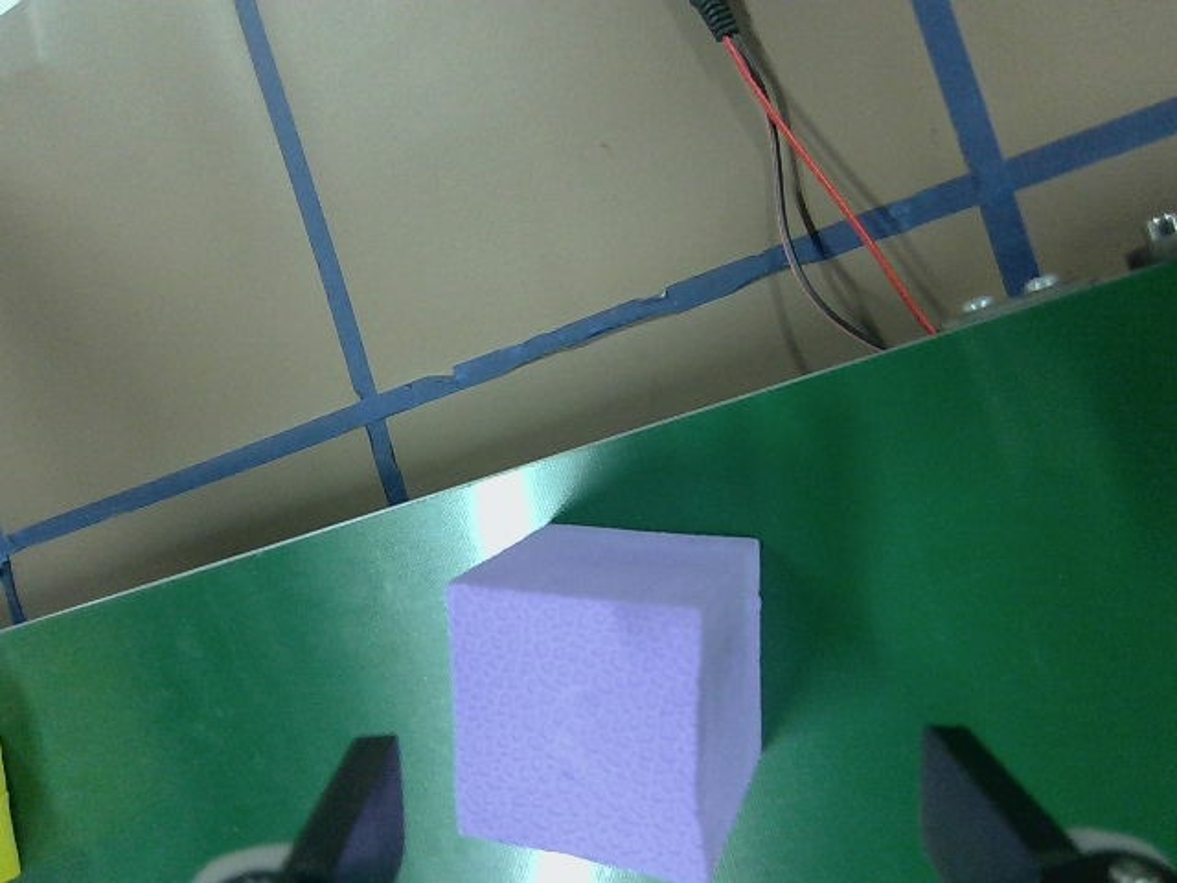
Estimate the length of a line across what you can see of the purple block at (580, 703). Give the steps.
Real size ≈ 7.9 cm
Edges: (453, 703), (762, 703)
Size in pixels = 762 - 453 = 309 px
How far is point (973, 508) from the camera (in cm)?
20.2
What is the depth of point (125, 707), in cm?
31.3
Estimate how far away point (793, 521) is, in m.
0.22
